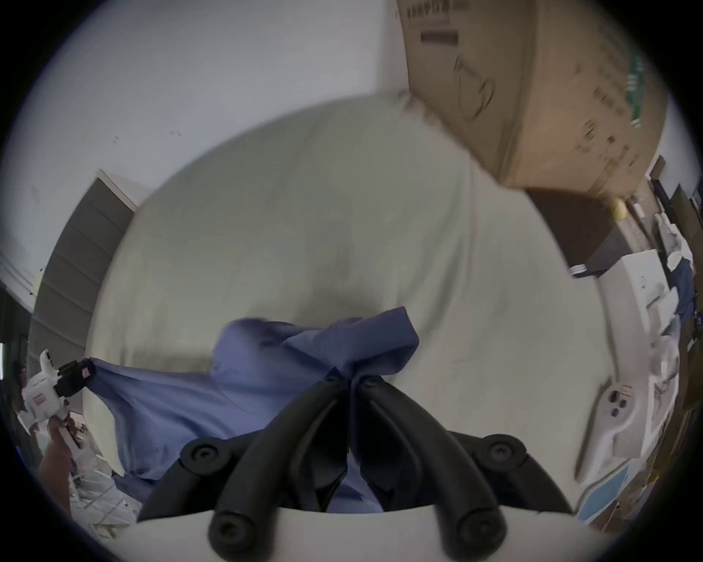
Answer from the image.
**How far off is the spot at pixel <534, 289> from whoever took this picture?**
7.0 in

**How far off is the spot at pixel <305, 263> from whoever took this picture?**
9.7 in

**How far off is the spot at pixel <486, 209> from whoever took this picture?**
9.3 in

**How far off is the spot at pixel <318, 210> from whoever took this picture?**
11.2 in

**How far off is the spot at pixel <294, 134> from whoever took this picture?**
17.7 in

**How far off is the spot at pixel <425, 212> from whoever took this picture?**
9.8 in

